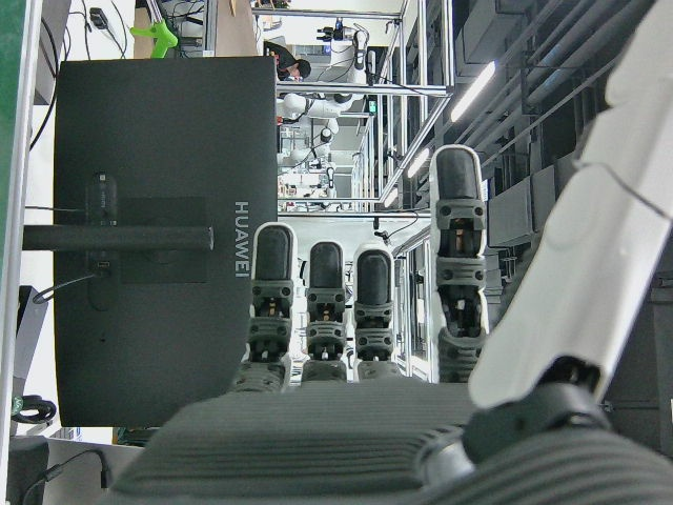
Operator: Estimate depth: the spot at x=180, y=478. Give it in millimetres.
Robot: approximately 89 millimetres
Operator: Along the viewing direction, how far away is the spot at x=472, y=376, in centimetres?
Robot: approximately 9.3 centimetres
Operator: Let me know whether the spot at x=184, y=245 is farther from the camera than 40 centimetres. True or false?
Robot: true
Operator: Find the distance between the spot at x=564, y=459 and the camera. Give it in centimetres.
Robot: approximately 6.8 centimetres
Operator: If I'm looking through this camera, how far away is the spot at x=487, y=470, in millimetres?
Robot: approximately 72 millimetres
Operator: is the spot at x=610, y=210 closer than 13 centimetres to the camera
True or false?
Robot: true
